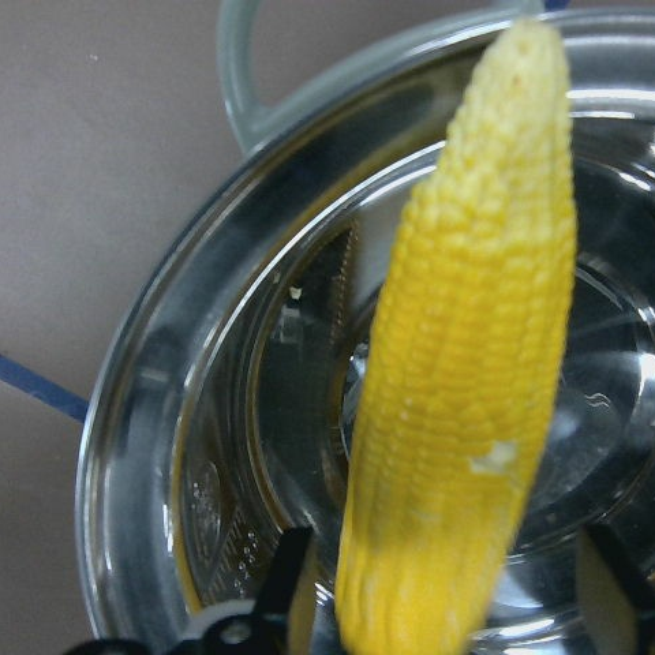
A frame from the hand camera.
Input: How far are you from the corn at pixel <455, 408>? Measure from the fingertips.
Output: Around 4.3 cm
